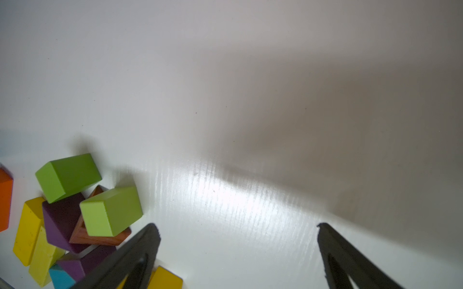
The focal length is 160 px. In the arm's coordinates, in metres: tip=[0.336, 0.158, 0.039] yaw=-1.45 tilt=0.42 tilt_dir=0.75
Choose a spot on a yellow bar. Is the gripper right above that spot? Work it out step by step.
Yellow bar: pixel (47, 253)
Going straight down, the gripper lands at: (244, 205)
Offset right in the picture ≈ -0.236 m
Offset up in the picture ≈ -0.085 m
Picture right, in the arm's axes = (cos(yaw), sin(yaw)) = (cos(-1.45), sin(-1.45)) = (0.121, -0.993)
Picture up, in the arm's axes = (-sin(yaw), cos(yaw)) = (0.993, 0.121)
Move = offset right · picture right + offset up · picture up = -0.236 · (0.121, -0.993) + (-0.085) · (0.993, 0.121) = (-0.113, 0.224) m
Goal = tip + move = (0.336, 0.158) + (-0.113, 0.224) = (0.223, 0.382) m
Distance to move = √((-0.113)² + 0.224²) = 0.251 m
Lined up (within 0.02 m)? 0.251 ≥ 0.02, so no
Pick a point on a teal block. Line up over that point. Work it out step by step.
Teal block: pixel (60, 276)
Going straight down, the gripper lands at: (244, 205)
Offset right in the picture ≈ -0.218 m
Offset up in the picture ≈ -0.110 m
Picture right, in the arm's axes = (cos(yaw), sin(yaw)) = (cos(-1.45), sin(-1.45)) = (0.121, -0.993)
Picture up, in the arm's axes = (-sin(yaw), cos(yaw)) = (0.993, 0.121)
Move = offset right · picture right + offset up · picture up = -0.218 · (0.121, -0.993) + (-0.110) · (0.993, 0.121) = (-0.136, 0.203) m
Goal = tip + move = (0.336, 0.158) + (-0.136, 0.203) = (0.200, 0.361) m
Distance to move = √((-0.136)² + 0.203²) = 0.244 m
Lined up before the move (within 0.02 m)? 0.244 ≥ 0.02, so no
